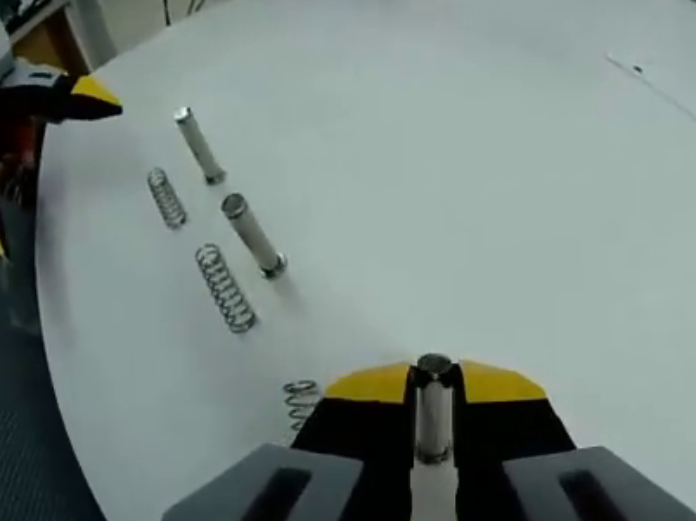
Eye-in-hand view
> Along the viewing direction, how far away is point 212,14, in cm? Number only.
40.6
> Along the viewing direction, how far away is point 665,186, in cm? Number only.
19.1
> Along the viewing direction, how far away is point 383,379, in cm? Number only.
10.2
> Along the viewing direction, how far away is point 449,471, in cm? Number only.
14.2
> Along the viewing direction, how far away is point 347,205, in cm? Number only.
21.9
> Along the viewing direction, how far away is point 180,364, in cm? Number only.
18.3
